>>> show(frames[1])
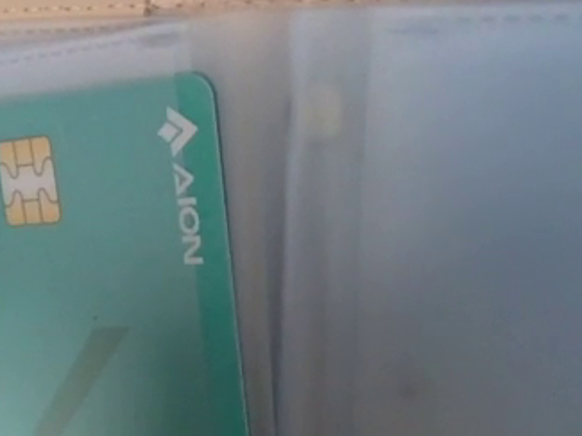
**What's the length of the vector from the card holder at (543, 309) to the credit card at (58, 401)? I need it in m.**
0.064 m

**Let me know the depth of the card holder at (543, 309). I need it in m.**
0.082 m

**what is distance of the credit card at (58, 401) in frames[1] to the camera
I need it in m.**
0.095 m

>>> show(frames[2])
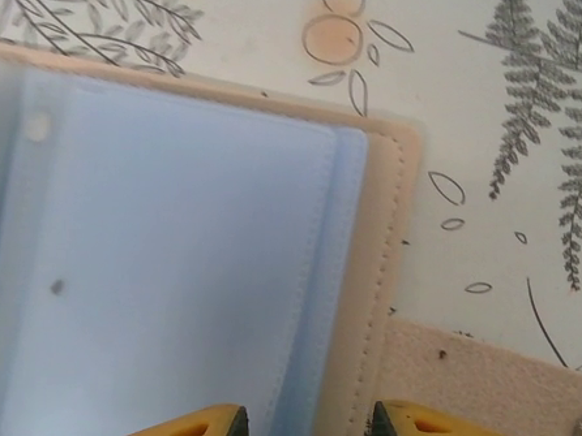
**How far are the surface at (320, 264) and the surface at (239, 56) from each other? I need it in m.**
0.049 m

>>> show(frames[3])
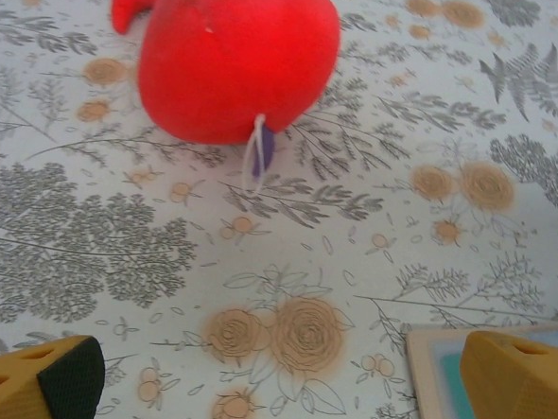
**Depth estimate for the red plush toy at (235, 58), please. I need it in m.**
0.185 m

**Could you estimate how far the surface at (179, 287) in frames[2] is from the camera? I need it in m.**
0.111 m

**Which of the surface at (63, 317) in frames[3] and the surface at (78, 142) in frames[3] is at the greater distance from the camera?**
the surface at (78, 142) in frames[3]

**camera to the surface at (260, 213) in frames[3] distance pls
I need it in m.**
0.245 m

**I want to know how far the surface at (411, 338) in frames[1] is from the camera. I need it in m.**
0.086 m

